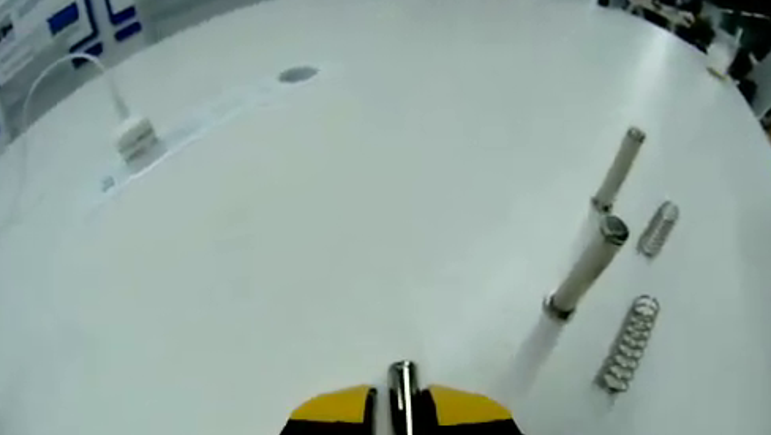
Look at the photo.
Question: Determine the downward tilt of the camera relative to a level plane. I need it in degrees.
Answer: 48

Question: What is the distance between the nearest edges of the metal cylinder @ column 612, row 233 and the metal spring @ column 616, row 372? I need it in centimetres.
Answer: 2.5

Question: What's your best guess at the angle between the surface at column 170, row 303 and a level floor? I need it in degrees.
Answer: 0

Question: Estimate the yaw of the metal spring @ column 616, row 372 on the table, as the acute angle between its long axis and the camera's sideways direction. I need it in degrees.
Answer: 48

